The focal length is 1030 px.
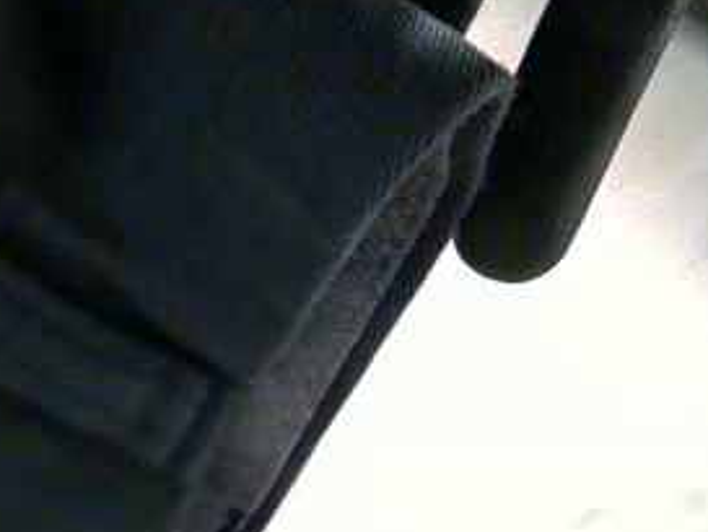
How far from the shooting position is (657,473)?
81.8 cm

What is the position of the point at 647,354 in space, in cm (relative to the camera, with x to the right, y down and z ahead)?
(24.2, 7.4, 90.4)

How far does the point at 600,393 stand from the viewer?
33.37 inches

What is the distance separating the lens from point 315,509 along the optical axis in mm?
657

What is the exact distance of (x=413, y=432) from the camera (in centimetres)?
73.7

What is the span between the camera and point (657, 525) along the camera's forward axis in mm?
781

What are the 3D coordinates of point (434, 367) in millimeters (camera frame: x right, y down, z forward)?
(58, 75, 784)

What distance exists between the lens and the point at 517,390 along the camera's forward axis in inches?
31.81

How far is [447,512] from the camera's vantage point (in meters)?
0.704

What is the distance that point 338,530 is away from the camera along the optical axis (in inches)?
25.81

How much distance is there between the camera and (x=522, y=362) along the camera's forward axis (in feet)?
2.731
